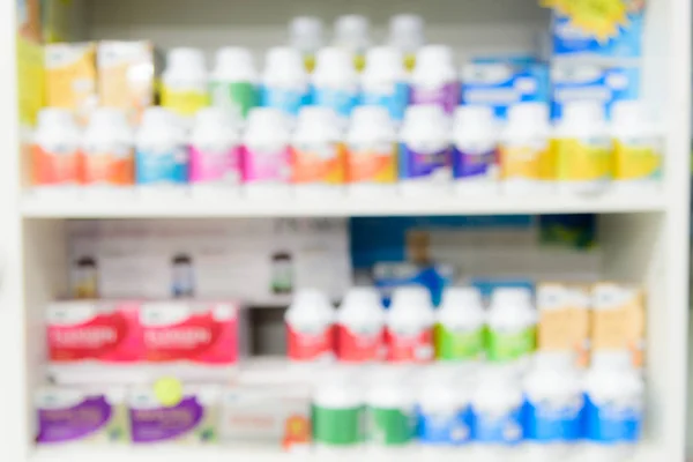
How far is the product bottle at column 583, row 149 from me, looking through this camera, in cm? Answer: It's 159.0 centimeters away.
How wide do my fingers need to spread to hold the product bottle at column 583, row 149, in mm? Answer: About 72 millimeters.
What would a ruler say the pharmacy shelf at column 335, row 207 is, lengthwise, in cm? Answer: Estimated 78.8 centimeters.
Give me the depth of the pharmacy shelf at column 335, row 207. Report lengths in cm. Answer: Looks like 159.4 centimeters.
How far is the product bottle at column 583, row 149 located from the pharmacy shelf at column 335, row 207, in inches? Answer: About 12.3 inches.
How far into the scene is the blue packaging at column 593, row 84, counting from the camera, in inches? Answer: It's about 65.9 inches away.
